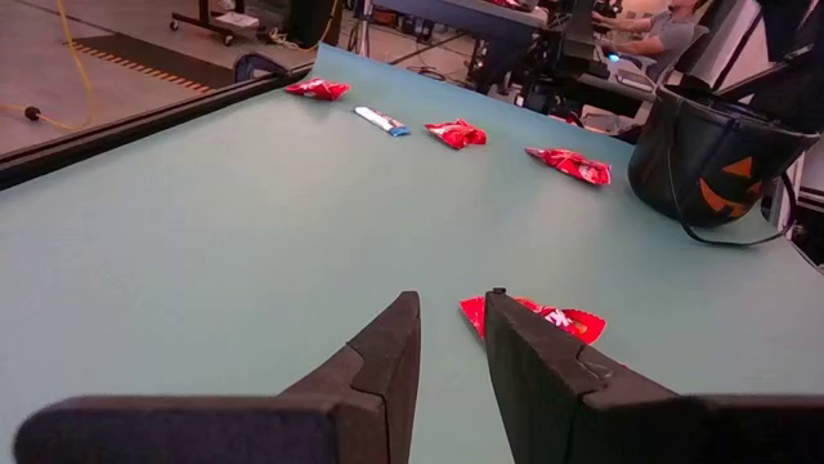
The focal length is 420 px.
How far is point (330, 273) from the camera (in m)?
0.306
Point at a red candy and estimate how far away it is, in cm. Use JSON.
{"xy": [318, 89], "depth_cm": 60.0}
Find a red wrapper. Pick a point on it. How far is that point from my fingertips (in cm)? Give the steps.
Where the fingertips would meet: at (454, 309), depth: about 11.0 cm
Red wrapper: at (587, 169), depth: about 56.5 cm
Ahead = object depth - fingertip depth = 56.5 - 11.0 = 45.5 cm
Right of the fingertips: about 22.4 cm
Down from the fingertips: about -11.0 cm
Distance = sqrt(ahead^2 + right^2 + down^2) = sqrt(45.5^2 + 22.4^2 + (-11.0)^2) = 51.9 cm
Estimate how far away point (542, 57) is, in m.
0.654
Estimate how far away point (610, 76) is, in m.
1.104
